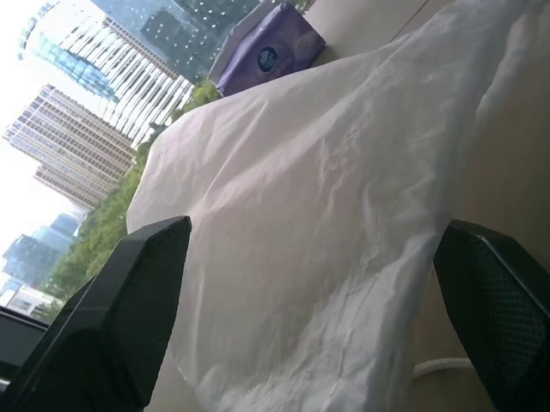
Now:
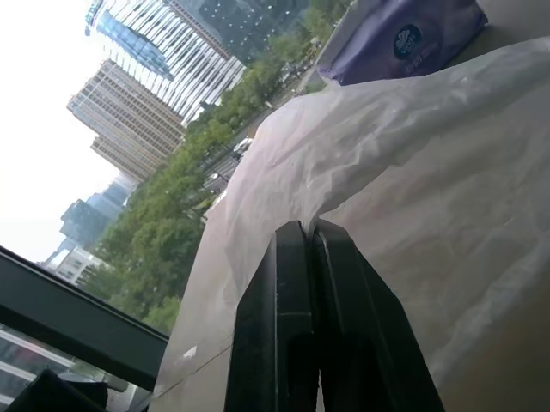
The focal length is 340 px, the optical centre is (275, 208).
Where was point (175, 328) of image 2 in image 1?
hidden
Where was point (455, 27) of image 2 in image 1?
[299, 50]
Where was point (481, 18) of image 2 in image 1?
[320, 40]
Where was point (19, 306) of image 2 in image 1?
out of view
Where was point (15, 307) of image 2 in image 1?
out of view
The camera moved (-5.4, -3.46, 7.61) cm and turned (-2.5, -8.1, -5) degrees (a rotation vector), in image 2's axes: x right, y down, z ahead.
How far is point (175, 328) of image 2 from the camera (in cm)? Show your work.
Same point in image 1: hidden, so can't triangulate
Depth ~ 46.5 cm
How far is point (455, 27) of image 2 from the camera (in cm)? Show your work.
Same point in image 1: (299, 50)
Lens distortion: small
Without the rotation = (299, 50) rotated by (2.5, 8.1, 5) degrees = (364, 33)
Parallax in x = 364 - 455 = -91 px
Pixels from centre = 364 - 275 = 89 px
Depth = (focal length * move right - pixels from centre * move ahead) / parallax = (340 * (-5.4) - 89 * 7.61) / (-91) = (-1836 - 677.29) / (-91) = -2513.29 / (-91) = 27.6 cm
